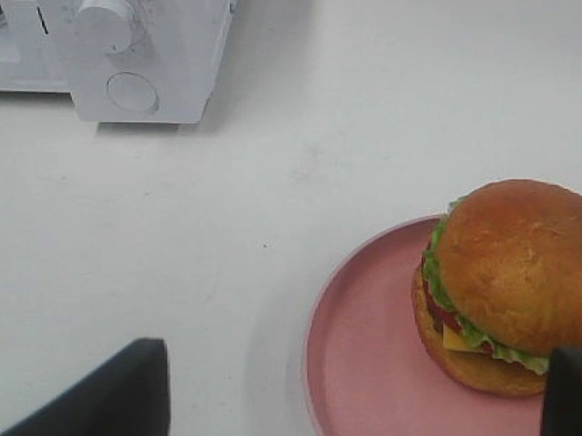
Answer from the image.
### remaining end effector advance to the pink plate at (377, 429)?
~18.6 cm

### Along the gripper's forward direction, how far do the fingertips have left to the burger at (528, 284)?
~17.7 cm

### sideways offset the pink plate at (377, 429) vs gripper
1.1 cm right

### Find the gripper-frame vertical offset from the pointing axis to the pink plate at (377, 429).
15.6 cm down

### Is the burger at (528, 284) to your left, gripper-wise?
nope

